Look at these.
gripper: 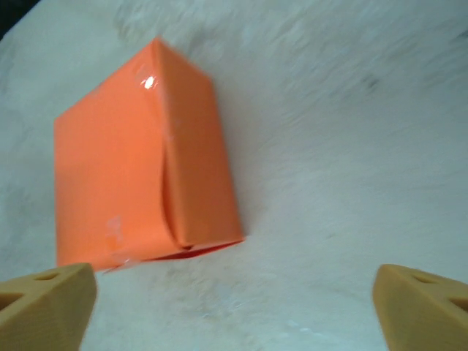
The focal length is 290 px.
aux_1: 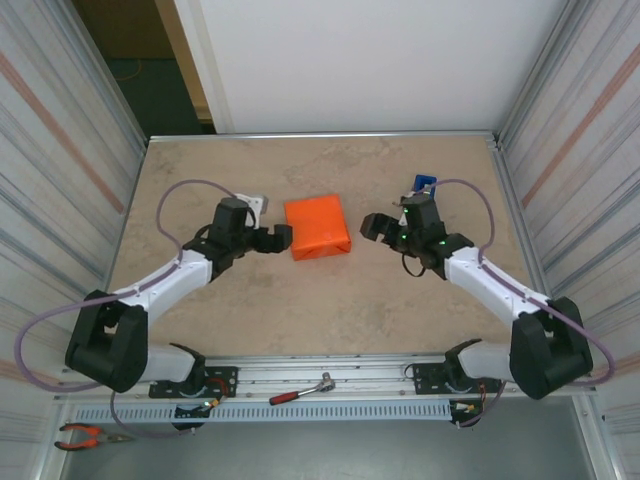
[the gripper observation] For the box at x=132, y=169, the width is 159 mm.
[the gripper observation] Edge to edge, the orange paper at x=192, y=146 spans 159 mm.
